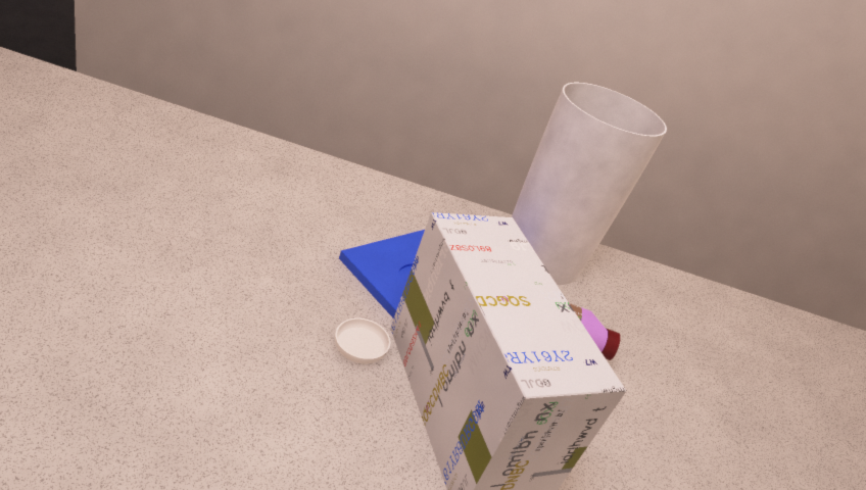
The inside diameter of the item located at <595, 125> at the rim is 11.5 cm.
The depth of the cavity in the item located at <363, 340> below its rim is 0.9 cm.
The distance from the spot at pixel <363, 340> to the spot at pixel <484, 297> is 16.9 cm.
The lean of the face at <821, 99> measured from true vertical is 0°.
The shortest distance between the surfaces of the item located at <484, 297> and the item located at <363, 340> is 1.0 cm.
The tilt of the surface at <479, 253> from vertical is 90°.
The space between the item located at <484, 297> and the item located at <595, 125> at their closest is 13.6 cm.
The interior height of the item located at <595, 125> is 20.5 cm.
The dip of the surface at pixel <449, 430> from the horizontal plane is 90°.
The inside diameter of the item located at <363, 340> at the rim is 4.8 cm.
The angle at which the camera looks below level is 34°.
